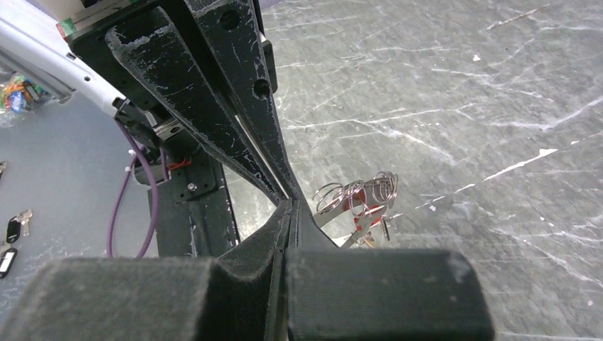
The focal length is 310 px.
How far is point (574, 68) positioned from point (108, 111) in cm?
63.8

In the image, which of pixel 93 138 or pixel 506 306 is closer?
pixel 506 306

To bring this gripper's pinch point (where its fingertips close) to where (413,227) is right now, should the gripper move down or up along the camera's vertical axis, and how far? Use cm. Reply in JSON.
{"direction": "down", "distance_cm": 5.5}

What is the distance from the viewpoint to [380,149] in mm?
445

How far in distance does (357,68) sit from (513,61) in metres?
0.235

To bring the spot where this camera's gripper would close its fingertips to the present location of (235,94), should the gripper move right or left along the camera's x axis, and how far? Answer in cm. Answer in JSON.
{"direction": "left", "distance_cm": 2.5}

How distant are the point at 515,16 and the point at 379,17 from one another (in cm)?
21.8

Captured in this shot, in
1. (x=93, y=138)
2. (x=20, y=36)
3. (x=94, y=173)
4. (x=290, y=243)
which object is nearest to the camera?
(x=290, y=243)

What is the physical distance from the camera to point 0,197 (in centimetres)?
56.1

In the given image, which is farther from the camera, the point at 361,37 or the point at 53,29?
the point at 361,37

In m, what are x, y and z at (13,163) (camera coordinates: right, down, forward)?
(-0.572, -0.012, 0.594)

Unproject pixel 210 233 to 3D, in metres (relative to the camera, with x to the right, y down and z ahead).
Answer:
(-0.138, 0.092, 0.443)

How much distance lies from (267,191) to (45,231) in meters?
0.547

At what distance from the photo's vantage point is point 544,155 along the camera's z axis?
393mm

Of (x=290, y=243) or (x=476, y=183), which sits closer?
(x=290, y=243)

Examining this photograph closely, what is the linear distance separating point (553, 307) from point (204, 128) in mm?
396

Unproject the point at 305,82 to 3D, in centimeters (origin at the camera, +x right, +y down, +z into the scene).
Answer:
(-0.3, -14.8, 52.9)

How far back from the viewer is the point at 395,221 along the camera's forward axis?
397mm

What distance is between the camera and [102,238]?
1.562 ft

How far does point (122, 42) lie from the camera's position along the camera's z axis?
100 mm

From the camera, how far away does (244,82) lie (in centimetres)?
12.9

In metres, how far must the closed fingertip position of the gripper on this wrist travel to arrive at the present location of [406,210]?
0.287

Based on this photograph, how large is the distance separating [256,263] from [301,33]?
582 millimetres

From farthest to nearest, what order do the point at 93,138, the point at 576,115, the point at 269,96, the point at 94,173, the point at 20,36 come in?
the point at 93,138, the point at 94,173, the point at 576,115, the point at 20,36, the point at 269,96

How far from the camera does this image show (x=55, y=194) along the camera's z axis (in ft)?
1.759

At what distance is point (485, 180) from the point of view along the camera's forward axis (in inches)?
15.58

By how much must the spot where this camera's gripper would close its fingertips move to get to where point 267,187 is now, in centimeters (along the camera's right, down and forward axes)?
(-1.4, -0.9, 0.9)
